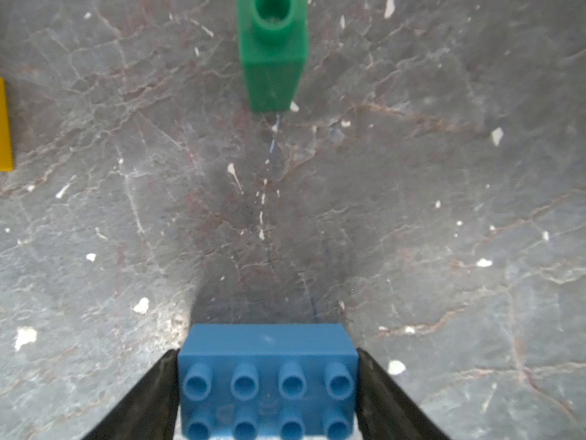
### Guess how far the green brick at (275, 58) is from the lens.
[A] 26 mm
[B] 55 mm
B

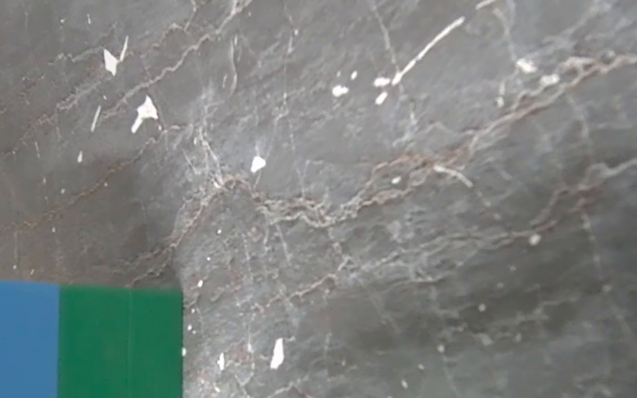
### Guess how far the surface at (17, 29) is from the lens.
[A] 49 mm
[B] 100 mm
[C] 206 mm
C

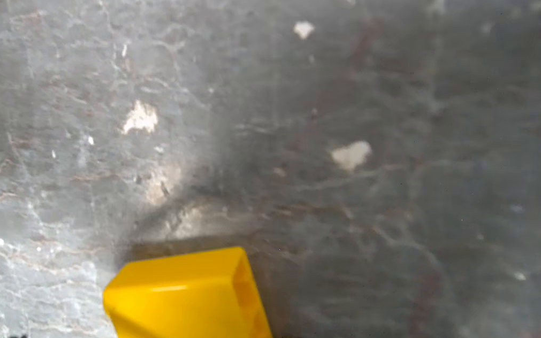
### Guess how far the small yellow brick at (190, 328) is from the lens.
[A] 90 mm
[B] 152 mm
A

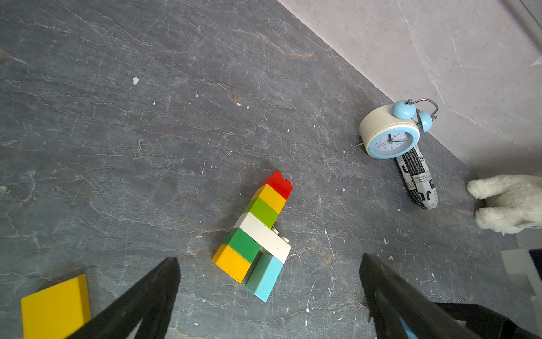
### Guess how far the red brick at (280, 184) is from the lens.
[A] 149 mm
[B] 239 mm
B

